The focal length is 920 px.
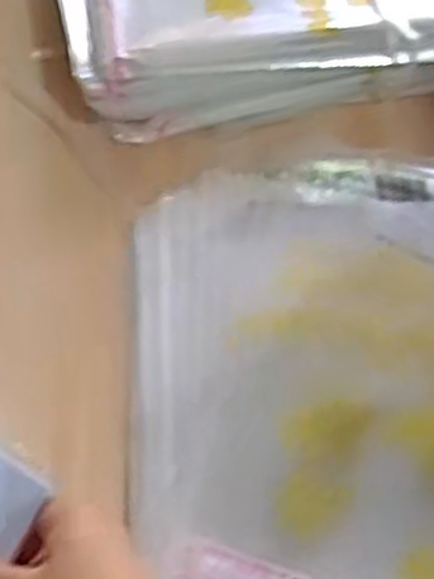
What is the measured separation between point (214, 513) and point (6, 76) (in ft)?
1.290

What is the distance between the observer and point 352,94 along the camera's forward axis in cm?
76.7

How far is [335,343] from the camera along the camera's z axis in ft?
2.068

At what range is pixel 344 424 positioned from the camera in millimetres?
601

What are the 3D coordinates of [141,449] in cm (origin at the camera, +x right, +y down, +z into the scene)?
(-4.6, 9.4, 57.5)

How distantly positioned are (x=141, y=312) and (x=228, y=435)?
0.334 ft

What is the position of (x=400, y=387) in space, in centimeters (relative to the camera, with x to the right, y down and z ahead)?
(11.7, 6.1, 61.5)

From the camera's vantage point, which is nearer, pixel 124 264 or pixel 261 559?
pixel 261 559

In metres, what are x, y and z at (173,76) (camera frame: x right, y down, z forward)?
(-0.033, -0.163, 0.694)

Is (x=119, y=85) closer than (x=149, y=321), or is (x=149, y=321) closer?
(x=149, y=321)

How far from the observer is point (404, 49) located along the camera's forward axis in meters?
0.715

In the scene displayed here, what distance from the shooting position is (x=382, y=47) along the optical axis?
734 millimetres

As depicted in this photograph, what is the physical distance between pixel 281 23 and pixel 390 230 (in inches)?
7.52

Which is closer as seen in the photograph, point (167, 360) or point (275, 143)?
point (167, 360)

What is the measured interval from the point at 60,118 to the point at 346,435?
328 millimetres

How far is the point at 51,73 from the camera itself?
74.3cm

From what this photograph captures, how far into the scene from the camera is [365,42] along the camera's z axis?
0.734m

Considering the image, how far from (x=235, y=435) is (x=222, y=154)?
231 millimetres

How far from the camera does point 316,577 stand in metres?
0.547

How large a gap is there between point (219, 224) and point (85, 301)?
112 mm

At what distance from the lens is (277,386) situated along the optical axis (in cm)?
61.0

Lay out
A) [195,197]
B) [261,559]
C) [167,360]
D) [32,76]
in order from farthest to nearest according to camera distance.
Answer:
[32,76], [195,197], [167,360], [261,559]

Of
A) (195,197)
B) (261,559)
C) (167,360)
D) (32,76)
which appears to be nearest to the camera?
(261,559)
